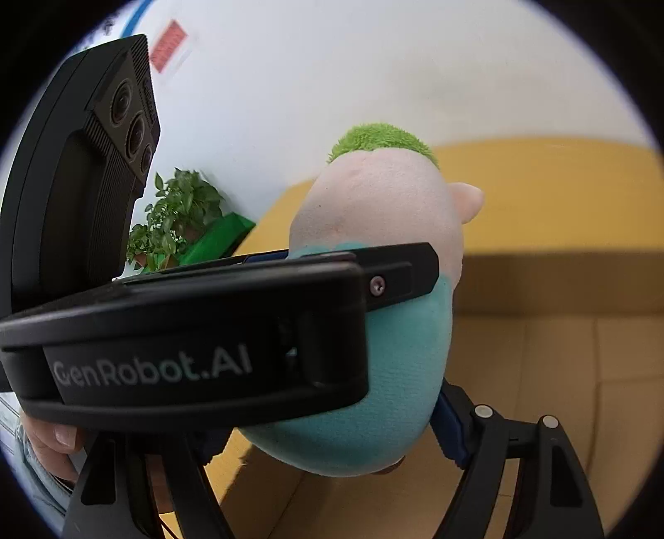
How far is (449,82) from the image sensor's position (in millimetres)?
384

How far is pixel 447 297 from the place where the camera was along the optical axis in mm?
97

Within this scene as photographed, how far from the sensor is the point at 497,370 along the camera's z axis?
18.2 cm

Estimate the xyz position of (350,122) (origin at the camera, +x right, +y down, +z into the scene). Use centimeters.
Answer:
(4.4, -42.6, 56.6)

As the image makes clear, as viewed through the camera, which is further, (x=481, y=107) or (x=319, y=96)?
(x=319, y=96)

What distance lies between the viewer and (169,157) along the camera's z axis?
857 mm

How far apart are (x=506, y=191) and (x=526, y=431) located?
40.1cm

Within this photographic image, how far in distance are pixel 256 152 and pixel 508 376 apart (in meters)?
0.87

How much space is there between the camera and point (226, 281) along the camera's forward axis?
0.04 meters

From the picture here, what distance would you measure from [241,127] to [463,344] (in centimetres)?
83.9

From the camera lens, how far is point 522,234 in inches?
10.50

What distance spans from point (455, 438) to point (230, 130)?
3.040ft

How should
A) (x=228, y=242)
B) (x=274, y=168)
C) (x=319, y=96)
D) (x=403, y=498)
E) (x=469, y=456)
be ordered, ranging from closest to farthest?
(x=469, y=456) < (x=403, y=498) < (x=319, y=96) < (x=274, y=168) < (x=228, y=242)

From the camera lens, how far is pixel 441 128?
19.26 inches

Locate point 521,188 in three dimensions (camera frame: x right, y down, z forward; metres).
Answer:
(0.314, -0.163, 0.316)

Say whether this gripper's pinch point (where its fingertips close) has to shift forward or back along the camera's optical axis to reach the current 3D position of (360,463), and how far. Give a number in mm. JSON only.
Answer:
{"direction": "back", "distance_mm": 45}

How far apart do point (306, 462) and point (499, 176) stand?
0.50 m

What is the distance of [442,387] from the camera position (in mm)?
98

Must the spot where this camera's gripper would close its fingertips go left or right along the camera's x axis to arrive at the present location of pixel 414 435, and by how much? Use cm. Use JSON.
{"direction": "right", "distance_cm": 3.2}

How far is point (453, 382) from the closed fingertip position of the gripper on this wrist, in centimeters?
13.6

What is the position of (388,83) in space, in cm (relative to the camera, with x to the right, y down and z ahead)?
(12.8, -47.0, 44.2)

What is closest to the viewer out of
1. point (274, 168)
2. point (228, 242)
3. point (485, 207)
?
point (485, 207)

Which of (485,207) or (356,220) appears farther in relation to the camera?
(485,207)

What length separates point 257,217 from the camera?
1.01 metres

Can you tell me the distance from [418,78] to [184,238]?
1.01 m

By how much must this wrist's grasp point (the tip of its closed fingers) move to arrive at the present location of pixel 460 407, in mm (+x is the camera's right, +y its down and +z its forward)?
(49, 12, -45)

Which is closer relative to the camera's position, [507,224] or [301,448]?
[301,448]
